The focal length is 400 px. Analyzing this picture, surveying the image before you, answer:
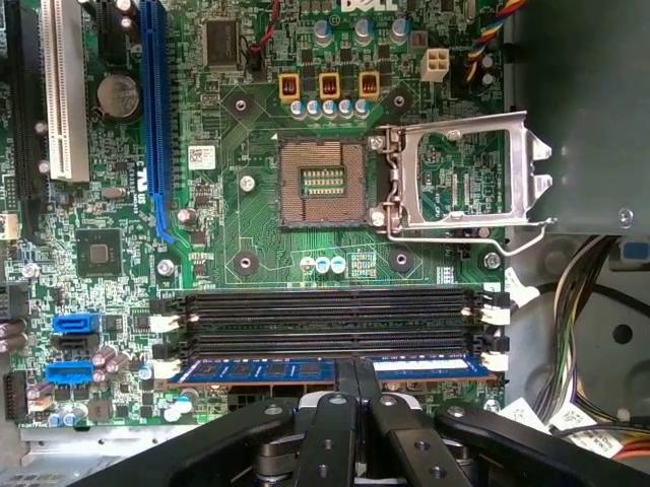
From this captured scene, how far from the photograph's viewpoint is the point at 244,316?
0.626 ft

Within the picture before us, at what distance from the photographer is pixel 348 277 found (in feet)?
0.635

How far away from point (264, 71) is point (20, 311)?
165mm

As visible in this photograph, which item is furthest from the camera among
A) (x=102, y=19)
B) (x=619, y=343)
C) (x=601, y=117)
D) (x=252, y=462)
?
(x=619, y=343)

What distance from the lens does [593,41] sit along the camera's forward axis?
13.7 cm

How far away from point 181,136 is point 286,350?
114 mm

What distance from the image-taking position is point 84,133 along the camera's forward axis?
0.619 ft

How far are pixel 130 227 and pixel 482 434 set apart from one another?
0.572 feet

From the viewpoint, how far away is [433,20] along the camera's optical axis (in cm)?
18.7

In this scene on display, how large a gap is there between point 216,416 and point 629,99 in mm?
210

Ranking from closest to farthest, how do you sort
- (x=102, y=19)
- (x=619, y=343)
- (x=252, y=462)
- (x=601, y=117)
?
(x=252, y=462) < (x=601, y=117) < (x=102, y=19) < (x=619, y=343)

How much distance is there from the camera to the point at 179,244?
0.638 feet

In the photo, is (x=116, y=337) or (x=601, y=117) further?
(x=116, y=337)

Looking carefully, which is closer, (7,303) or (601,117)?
(601,117)

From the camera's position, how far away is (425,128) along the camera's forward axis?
18.2cm

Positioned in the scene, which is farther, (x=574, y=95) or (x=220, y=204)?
(x=220, y=204)

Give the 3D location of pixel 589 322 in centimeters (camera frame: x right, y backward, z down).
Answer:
(13.5, -20.3, 3.8)

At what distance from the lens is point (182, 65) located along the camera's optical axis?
0.623ft

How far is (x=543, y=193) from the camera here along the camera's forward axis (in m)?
0.169

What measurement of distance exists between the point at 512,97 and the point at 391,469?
0.589ft

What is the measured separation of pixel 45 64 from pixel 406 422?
20.6 cm

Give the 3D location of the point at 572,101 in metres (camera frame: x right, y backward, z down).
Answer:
(0.093, -0.150, -0.055)

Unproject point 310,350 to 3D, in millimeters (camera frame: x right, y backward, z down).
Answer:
(-7, -191, 49)
